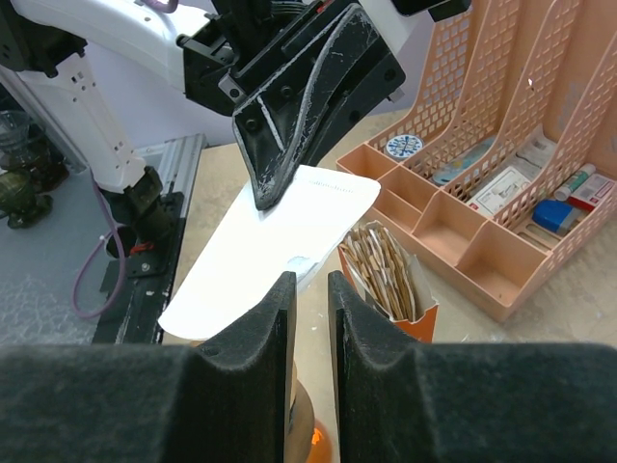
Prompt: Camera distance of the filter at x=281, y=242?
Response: approx. 17.7cm

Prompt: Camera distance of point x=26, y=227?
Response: approx. 79.7cm

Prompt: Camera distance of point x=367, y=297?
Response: approx. 42.6cm

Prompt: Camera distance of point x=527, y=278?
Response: approx. 48.3cm

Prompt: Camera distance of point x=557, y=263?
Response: approx. 49.9cm

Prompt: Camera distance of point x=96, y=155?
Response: approx. 52.1cm

